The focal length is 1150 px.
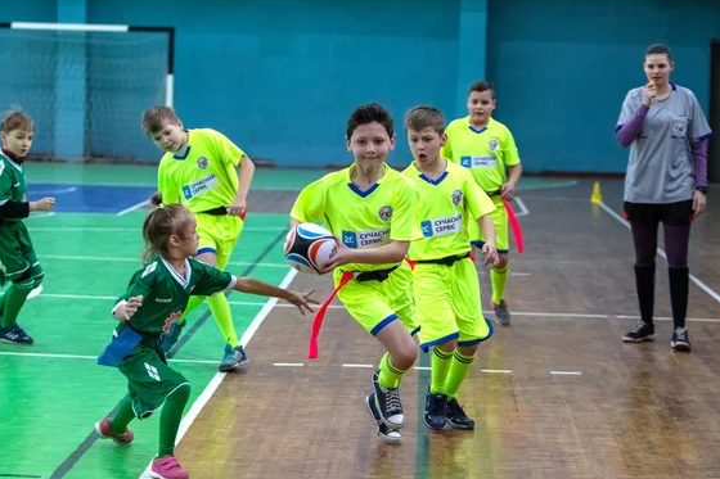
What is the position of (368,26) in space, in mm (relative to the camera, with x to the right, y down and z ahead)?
(188, -4816, 25858)

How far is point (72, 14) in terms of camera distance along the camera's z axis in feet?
84.7

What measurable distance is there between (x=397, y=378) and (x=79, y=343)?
3.34 m

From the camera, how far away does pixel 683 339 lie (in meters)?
8.95

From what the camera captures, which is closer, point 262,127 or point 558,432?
point 558,432

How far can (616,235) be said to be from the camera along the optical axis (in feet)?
53.1

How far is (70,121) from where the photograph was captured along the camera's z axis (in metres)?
25.9

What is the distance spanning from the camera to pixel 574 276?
12.6m

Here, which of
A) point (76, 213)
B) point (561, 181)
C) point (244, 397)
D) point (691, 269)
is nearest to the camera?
point (244, 397)

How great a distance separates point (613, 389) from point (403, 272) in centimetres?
202

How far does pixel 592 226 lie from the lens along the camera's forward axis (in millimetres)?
17079

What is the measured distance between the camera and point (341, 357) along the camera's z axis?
8583 millimetres

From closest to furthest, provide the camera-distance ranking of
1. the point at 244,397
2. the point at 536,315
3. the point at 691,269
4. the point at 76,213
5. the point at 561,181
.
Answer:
the point at 244,397, the point at 536,315, the point at 691,269, the point at 76,213, the point at 561,181

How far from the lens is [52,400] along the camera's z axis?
23.6 ft

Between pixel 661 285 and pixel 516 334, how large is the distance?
3.06 meters

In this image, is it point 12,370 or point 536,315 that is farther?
point 536,315

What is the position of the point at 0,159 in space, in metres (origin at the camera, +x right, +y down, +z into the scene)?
(-2.66, -0.59, 8.48)

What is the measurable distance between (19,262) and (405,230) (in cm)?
373

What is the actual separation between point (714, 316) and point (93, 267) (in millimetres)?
6464

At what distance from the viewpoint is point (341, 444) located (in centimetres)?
641

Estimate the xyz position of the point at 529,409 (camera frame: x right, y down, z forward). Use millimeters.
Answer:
(1068, 1072, 7236)

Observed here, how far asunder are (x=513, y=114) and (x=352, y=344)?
697 inches

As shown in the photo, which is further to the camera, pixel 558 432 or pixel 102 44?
pixel 102 44
